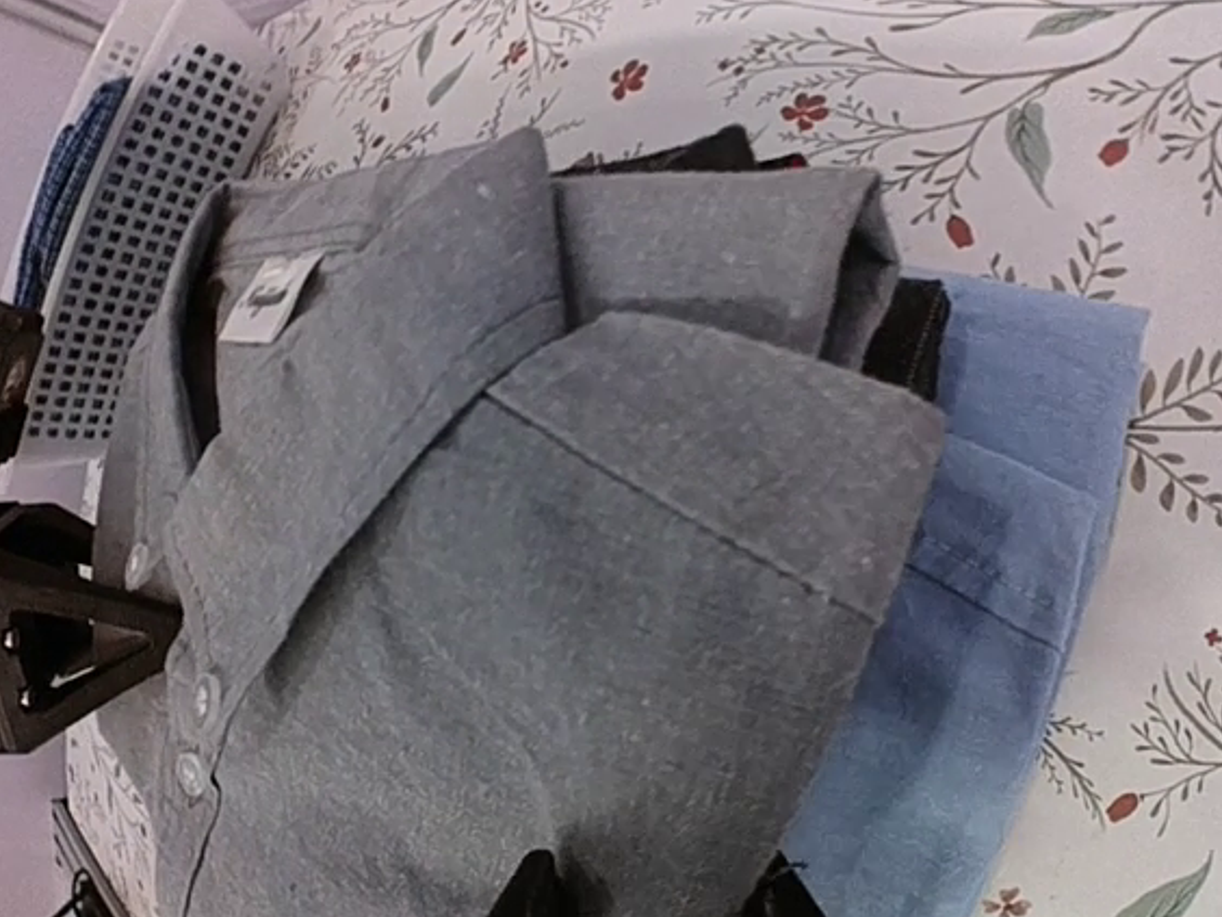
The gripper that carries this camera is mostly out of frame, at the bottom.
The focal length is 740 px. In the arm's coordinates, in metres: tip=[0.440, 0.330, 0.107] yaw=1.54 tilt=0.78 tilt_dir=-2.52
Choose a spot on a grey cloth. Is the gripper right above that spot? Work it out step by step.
Grey cloth: pixel (529, 584)
Where the gripper would land: (650, 877)
Offset right in the image ≈ -0.010 m
Offset up in the image ≈ 0.042 m
Image right, in the arm's axes = (cos(yaw), sin(yaw)) = (cos(1.54), sin(1.54)) = (0.031, 1.000)
Image up, in the arm's axes = (-sin(yaw), cos(yaw)) = (-1.000, 0.031)
Move = offset right * image right + offset up * image up = -0.010 * (0.031, 1.000) + 0.042 * (-1.000, 0.031) = (-0.042, -0.009) m
Goal = tip + move = (0.440, 0.330) + (-0.042, -0.009) = (0.398, 0.321) m
Distance to move = sqrt((-0.042)^2 + (-0.009)^2) = 0.043 m
Lined up (within 0.02 m)? 0.043 >= 0.02, so no
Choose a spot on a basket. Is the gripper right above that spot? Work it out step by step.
Basket: pixel (206, 92)
Where the gripper would land: (650, 877)
Offset right in the image ≈ -0.301 m
Offset up in the image ≈ 0.321 m
Image right, in the arm's axes = (cos(yaw), sin(yaw)) = (cos(1.54), sin(1.54)) = (0.031, 1.000)
Image up, in the arm's axes = (-sin(yaw), cos(yaw)) = (-1.000, 0.031)
Move = offset right * image right + offset up * image up = -0.301 * (0.031, 1.000) + 0.321 * (-1.000, 0.031) = (-0.330, -0.291) m
Goal = tip + move = (0.440, 0.330) + (-0.330, -0.291) = (0.110, 0.039) m
Distance to move = sqrt((-0.330)^2 + (-0.291)^2) = 0.440 m
Lined up (within 0.02 m)? 0.440 >= 0.02, so no
